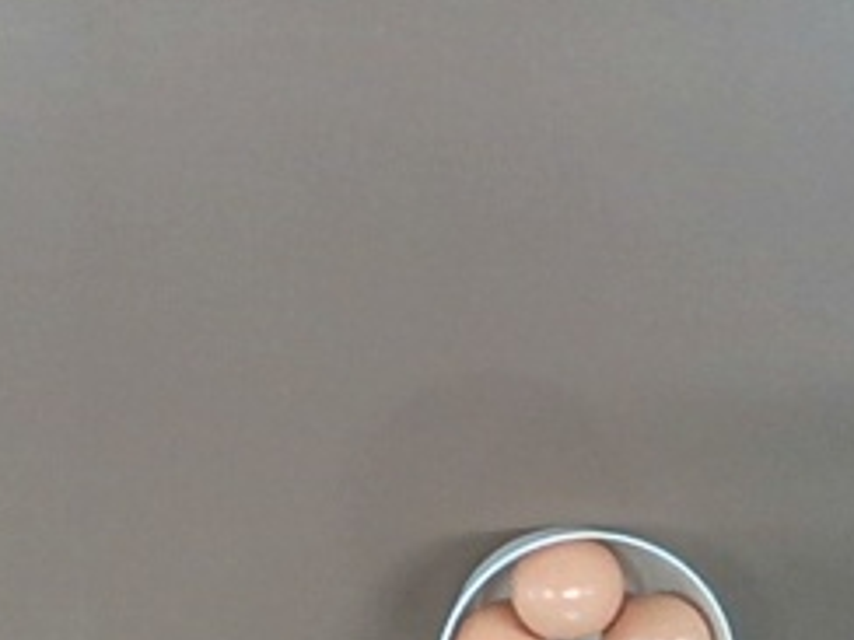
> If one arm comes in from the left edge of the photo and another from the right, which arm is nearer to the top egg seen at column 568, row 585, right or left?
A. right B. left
A
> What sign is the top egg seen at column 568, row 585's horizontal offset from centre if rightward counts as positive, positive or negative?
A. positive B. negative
A
